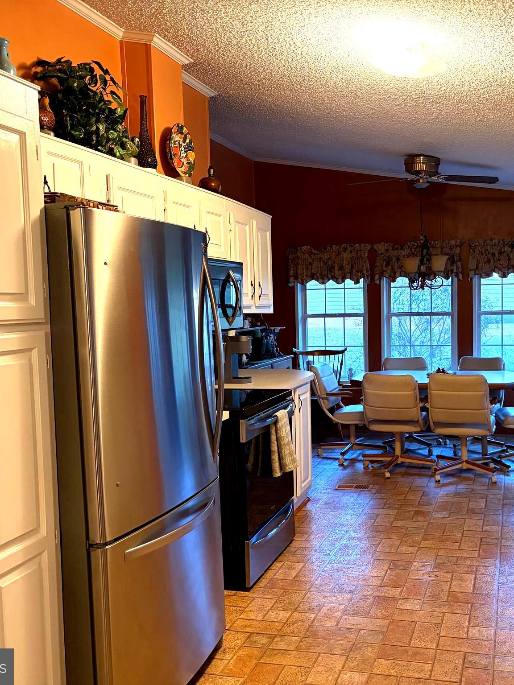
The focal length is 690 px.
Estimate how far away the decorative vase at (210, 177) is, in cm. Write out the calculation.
Edge pixels: (213, 166), (198, 186)
Real size ≈ 14.8 cm
Size in pixels = √((213 − 198)² + (186 − 166)²) = 25 px
Depth = focal length × real size / size in pixels = 690 × 14.8 / 25 = 408.5 cm
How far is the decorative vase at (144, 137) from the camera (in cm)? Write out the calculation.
Edge pixels: (140, 94), (153, 169)
Real size ≈ 38.0 cm
Size in pixels = √((153 − 140)² + (169 − 94)²) = 76 px
Depth = focal length × real size / size in pixels = 690 × 38.0 / 76 = 345.0 cm
